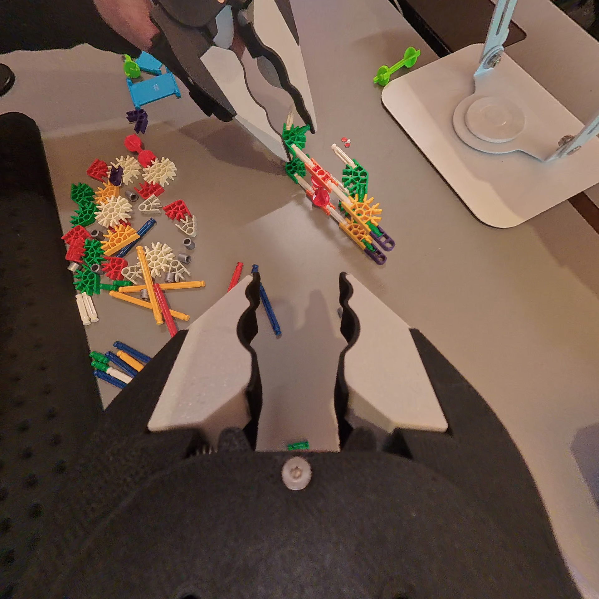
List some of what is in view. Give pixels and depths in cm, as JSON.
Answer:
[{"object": "blue rod", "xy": [269, 309], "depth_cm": 24.0}, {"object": "black mat", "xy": [35, 324], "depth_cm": 23.2}]

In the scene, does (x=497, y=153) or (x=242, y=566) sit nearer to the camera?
(x=242, y=566)

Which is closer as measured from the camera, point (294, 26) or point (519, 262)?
point (294, 26)

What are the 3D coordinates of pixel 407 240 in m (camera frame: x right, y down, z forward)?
(0.111, -0.061, 0.258)

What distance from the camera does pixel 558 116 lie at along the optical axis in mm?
280

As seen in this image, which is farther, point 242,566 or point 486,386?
point 486,386

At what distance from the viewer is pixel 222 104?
0.203m

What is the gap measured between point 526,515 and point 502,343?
227mm

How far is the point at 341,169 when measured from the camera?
0.284m

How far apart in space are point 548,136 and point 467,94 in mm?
100

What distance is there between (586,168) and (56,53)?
0.684m

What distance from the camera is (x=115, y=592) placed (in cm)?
3.6

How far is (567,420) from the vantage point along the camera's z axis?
0.208 metres

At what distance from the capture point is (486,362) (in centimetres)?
22.3

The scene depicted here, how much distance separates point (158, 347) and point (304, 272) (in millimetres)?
159

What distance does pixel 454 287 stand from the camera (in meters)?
0.242

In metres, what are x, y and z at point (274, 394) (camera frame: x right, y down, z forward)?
(-0.023, 0.085, 0.225)

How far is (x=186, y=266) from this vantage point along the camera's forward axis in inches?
10.34
